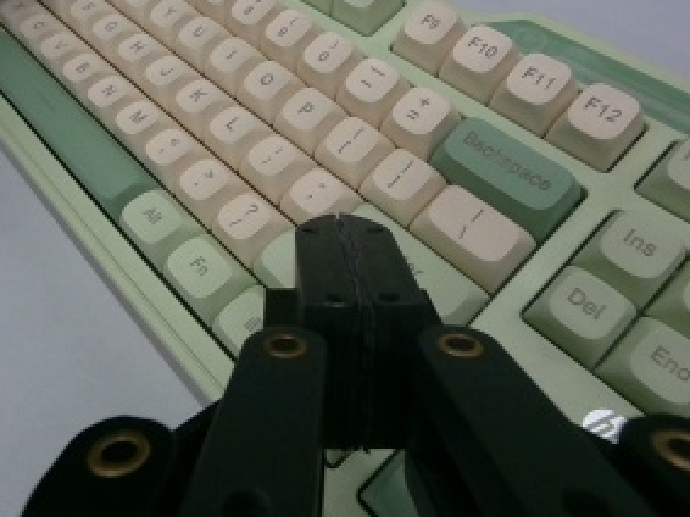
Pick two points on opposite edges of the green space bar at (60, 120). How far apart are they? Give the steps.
Real size ≈ 1.7 cm
Endpoints: (41, 139), (76, 105)
Size in pixels = √((76 − 41)² + (139 − 105)²) = 49 px
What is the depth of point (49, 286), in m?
0.181
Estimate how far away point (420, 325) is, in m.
0.077
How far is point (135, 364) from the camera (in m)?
0.161
